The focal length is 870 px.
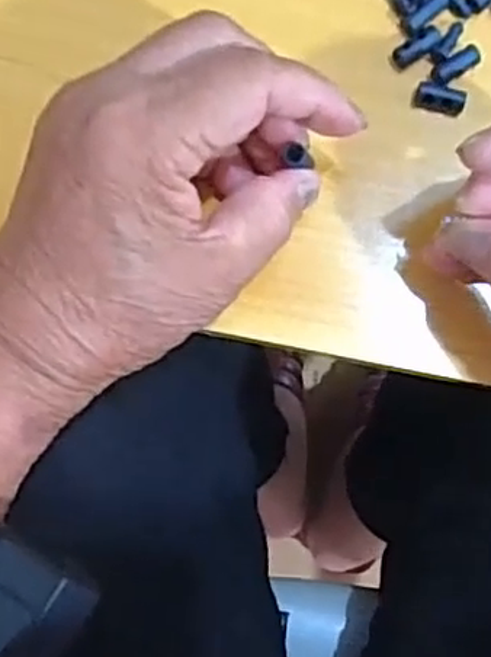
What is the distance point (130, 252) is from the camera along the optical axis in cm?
26.4

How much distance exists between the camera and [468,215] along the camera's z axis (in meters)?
0.285

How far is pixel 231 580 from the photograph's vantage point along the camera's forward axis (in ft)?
1.203

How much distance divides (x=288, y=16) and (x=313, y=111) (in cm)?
7.5

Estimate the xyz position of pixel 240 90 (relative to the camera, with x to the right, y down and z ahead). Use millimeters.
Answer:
(-1, -70, 265)

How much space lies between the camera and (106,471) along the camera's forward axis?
1.100 feet

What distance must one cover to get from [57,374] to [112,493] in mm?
82

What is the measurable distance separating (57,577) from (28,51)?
19.4cm

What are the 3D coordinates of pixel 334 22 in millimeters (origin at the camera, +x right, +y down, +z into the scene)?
(34, -114, 337)

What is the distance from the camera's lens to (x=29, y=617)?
23.4 centimetres

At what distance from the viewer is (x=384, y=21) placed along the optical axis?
33.6 centimetres

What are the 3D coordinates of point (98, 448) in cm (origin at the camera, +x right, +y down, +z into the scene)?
(-5.5, 4.5, 33.3)

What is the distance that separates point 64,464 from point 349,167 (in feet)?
0.497

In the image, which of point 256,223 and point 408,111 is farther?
point 408,111

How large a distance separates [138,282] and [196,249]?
0.071ft

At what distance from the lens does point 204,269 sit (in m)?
0.275

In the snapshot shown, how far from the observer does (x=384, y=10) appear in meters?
0.336

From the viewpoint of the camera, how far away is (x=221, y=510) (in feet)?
1.203

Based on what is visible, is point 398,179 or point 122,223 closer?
point 122,223

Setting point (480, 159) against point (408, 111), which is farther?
point (408, 111)

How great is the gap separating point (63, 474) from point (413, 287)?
0.146 metres
